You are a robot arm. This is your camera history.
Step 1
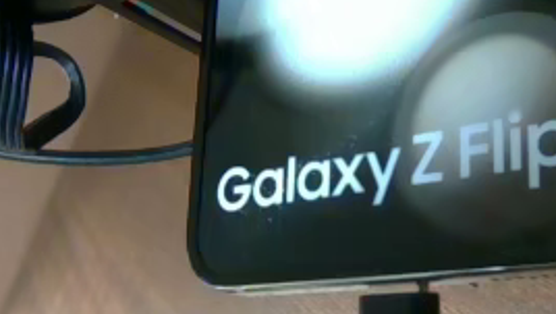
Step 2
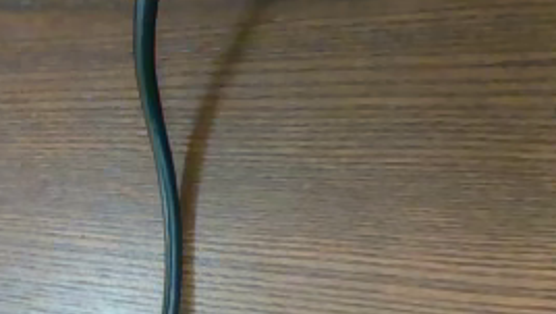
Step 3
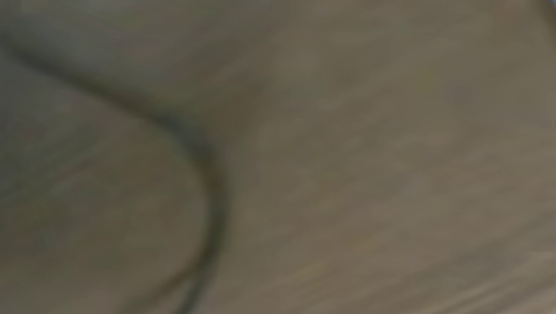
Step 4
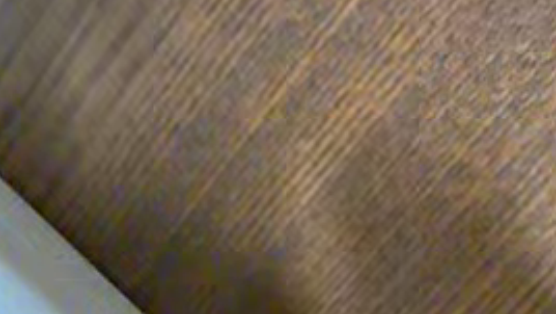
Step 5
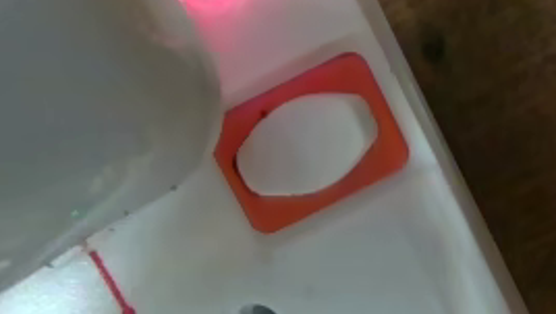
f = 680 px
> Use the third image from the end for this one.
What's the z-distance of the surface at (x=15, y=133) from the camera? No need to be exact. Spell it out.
forty-three centimetres
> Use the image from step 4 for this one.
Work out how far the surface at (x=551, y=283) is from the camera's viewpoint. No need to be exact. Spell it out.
ten centimetres
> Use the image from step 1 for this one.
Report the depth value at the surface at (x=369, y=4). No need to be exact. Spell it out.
nine centimetres
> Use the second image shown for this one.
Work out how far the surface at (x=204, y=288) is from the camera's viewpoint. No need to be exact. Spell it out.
twenty centimetres
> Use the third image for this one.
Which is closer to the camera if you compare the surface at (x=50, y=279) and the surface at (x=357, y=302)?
the surface at (x=357, y=302)
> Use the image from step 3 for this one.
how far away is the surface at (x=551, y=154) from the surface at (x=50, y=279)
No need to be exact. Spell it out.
twenty-nine centimetres
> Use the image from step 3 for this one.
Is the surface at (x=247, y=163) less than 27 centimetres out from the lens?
no
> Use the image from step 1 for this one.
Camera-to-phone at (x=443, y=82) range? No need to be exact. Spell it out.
eight centimetres
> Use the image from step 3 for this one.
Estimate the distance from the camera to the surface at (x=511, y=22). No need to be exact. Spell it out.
thirty-two centimetres
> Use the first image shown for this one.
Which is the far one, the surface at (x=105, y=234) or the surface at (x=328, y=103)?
the surface at (x=105, y=234)
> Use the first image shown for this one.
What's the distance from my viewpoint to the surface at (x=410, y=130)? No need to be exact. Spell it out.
nine centimetres
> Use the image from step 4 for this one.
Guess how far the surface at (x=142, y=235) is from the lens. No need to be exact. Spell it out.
thirteen centimetres
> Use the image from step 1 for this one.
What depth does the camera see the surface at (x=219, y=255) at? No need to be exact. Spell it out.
ten centimetres
